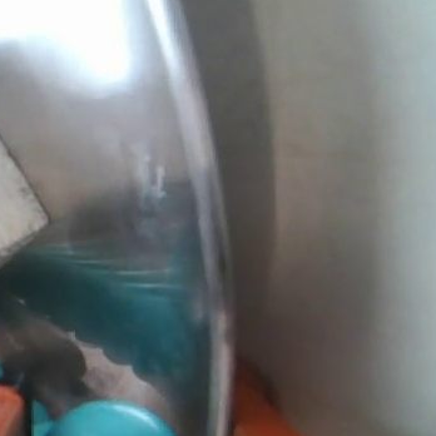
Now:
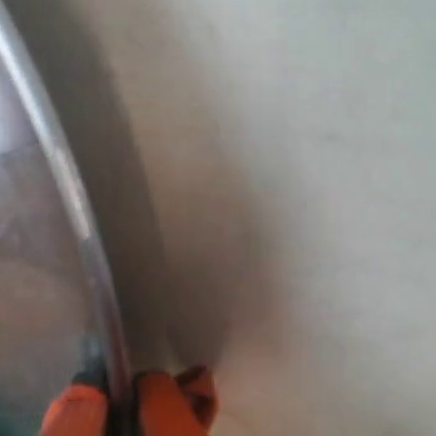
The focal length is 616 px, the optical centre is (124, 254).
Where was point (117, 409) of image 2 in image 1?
on the gripper
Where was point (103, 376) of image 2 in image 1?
on the gripper
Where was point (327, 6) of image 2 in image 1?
out of view
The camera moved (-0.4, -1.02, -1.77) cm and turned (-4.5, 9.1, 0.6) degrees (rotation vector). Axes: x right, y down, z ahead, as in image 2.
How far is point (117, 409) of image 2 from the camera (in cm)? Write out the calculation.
Match in image 1: it moves with the camera, so can't triangulate
Depth by eye ~ 10.4 cm
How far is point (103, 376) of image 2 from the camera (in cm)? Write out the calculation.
Match in image 1: it moves with the camera, so can't triangulate
Depth by eye ~ 11.3 cm
